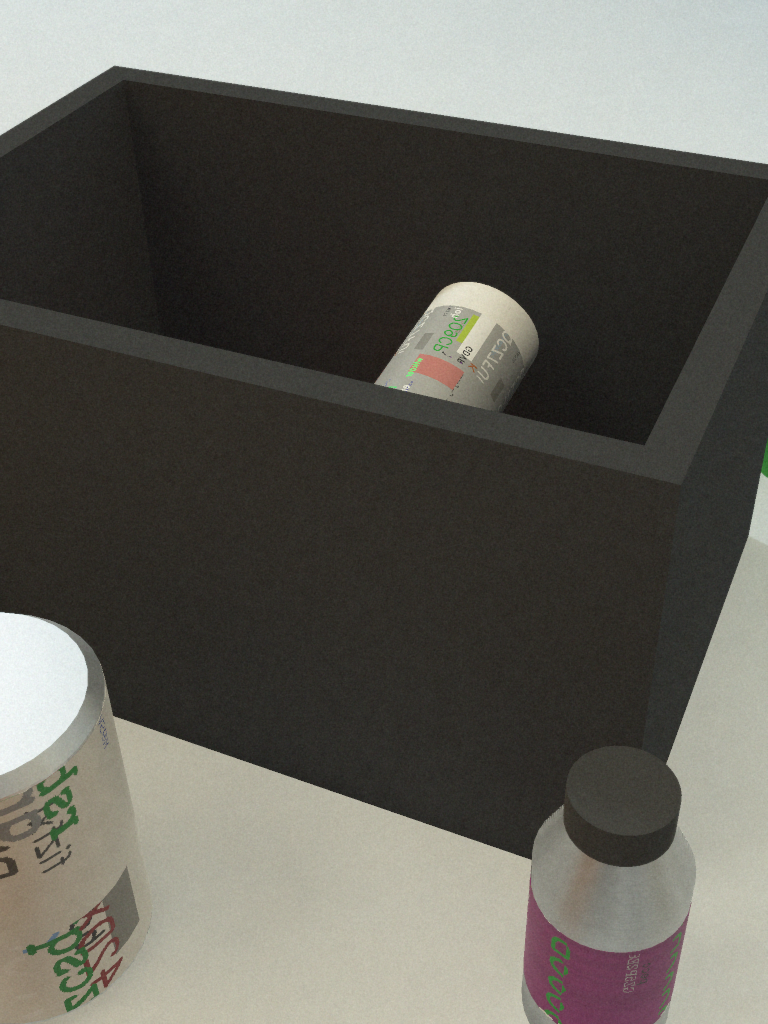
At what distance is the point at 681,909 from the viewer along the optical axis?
13.94 inches

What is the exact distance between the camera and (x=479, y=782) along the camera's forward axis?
0.44 metres

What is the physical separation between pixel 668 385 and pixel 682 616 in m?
0.15

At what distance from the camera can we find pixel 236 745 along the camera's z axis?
48.3 centimetres

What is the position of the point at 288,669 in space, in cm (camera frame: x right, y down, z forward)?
(-3.2, 5.3, 44.3)

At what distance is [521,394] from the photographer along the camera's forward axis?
0.57 metres

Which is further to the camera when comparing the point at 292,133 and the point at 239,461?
the point at 292,133

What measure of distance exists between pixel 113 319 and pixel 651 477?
1.092 feet

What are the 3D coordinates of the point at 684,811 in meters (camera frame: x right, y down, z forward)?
(0.106, 0.105, 0.464)

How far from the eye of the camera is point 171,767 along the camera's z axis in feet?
1.59

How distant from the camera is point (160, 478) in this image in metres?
0.41

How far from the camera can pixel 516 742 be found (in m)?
0.42

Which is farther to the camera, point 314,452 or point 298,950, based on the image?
point 298,950

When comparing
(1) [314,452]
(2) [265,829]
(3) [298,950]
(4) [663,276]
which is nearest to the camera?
(1) [314,452]

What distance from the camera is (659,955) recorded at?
361 mm

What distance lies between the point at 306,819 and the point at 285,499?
5.18 inches

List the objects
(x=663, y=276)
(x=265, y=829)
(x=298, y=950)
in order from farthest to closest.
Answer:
1. (x=663, y=276)
2. (x=265, y=829)
3. (x=298, y=950)

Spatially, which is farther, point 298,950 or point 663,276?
point 663,276

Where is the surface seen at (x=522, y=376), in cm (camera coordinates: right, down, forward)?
(5.5, -5.4, 52.1)

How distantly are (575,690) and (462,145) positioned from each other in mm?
231

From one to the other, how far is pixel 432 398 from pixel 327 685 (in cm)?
12.0

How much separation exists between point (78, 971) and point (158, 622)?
118mm

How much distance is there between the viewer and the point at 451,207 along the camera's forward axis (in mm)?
531
